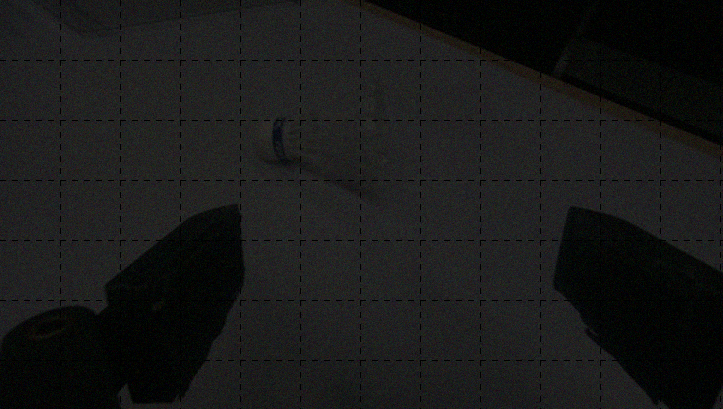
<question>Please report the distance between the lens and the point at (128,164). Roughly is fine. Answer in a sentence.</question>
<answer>It's 21 centimeters away.</answer>
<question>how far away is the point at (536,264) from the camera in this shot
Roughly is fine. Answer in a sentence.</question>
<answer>The depth is 20 centimeters.</answer>
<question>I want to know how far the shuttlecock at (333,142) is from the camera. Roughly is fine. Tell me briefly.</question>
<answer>Close to 20 centimeters.</answer>
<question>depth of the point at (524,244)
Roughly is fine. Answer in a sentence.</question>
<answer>It's roughly 21 centimeters from the lens.</answer>
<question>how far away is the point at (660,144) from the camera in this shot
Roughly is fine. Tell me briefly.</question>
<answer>Approximately 33 centimeters.</answer>
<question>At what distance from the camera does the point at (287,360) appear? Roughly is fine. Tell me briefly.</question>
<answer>Depth: 15 centimeters.</answer>
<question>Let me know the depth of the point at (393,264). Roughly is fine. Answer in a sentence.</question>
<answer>It's 19 centimeters away.</answer>
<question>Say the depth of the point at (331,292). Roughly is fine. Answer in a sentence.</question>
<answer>The camera is 17 centimeters from the point at (331,292).</answer>
